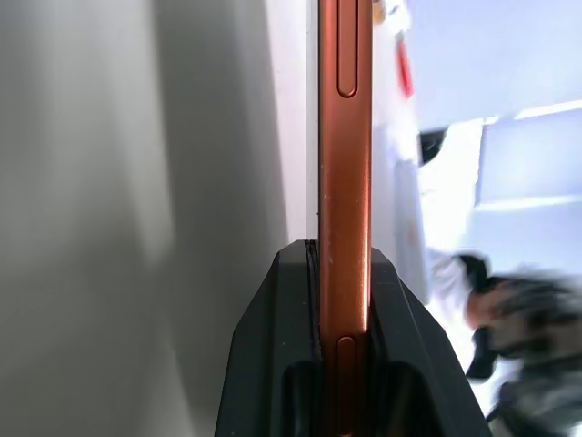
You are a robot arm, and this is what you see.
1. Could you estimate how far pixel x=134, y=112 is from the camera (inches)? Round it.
Measured from the camera, pixel x=134, y=112 is 4 in away.
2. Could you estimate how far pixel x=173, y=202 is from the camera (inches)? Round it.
Measured from the camera, pixel x=173, y=202 is 4 in away.
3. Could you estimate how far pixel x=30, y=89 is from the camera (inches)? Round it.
Measured from the camera, pixel x=30, y=89 is 3 in away.
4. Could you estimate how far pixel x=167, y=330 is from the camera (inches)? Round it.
Measured from the camera, pixel x=167, y=330 is 4 in away.
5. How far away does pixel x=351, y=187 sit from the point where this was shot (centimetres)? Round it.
Pixel x=351, y=187 sits 7 cm from the camera.
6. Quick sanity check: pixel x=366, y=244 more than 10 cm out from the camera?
No
